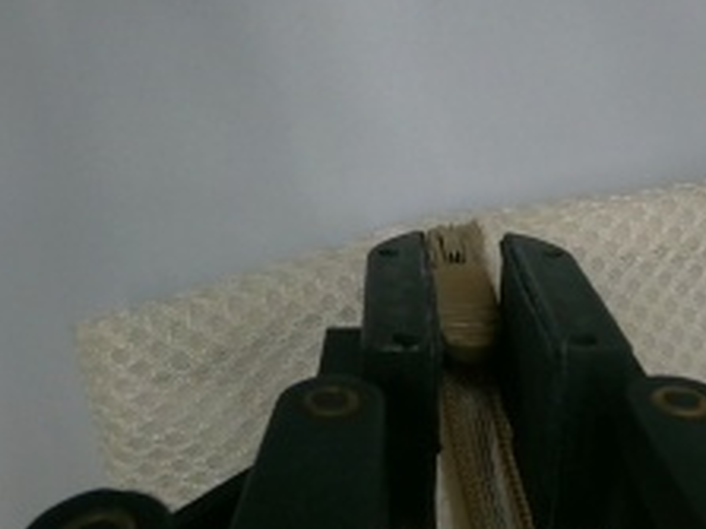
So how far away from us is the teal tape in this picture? I don't see a teal tape.
Give the pixel coordinates of the zipper tape. 498,498
